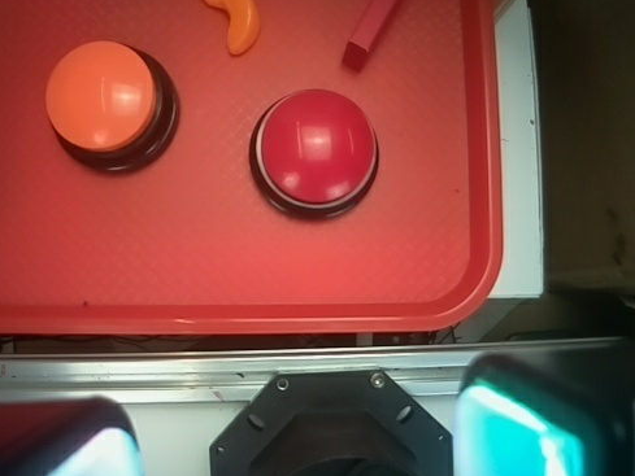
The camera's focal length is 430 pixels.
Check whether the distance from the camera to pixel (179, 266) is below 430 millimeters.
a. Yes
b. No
a
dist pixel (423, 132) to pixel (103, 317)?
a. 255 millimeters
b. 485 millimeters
a
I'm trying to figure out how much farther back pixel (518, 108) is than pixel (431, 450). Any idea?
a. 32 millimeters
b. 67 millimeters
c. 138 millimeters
b
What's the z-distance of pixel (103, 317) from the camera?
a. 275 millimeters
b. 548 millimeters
a
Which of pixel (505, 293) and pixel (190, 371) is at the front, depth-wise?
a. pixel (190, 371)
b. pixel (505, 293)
a
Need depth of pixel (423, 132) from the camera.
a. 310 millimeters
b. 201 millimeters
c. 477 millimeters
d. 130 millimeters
a
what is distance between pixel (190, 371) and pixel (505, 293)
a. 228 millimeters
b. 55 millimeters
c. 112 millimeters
a
